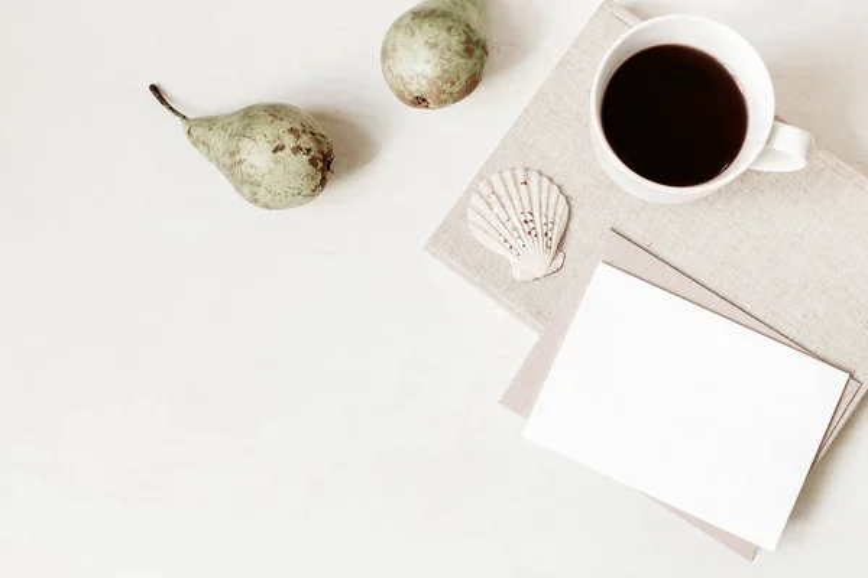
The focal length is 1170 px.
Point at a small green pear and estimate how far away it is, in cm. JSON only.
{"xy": [264, 152], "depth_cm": 63.1}
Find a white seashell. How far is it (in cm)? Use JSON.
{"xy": [521, 221], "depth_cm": 64.4}
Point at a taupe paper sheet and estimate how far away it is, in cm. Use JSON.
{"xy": [677, 286], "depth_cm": 63.9}
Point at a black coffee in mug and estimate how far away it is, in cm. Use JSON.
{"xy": [674, 116], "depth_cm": 59.7}
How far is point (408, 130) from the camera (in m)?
0.68
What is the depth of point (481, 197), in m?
0.66
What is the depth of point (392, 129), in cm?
67.8
